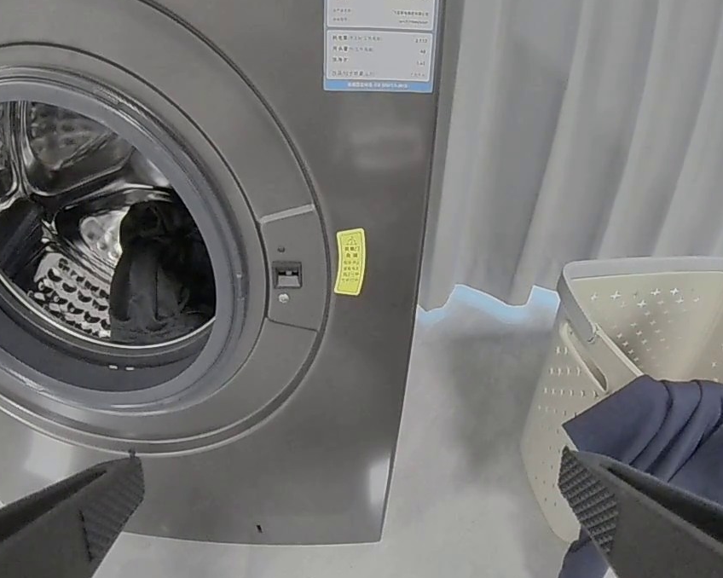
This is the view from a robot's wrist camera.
pixel of the drum - (37, 181)
viewer distance to the surface at (167, 264) - 521mm.
closer one (the washing machine at (343, 268), the surface at (249, 116)) - The surface at (249, 116).
the surface at (186, 8) vs the surface at (75, 280) farther - The surface at (75, 280).
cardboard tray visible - No.
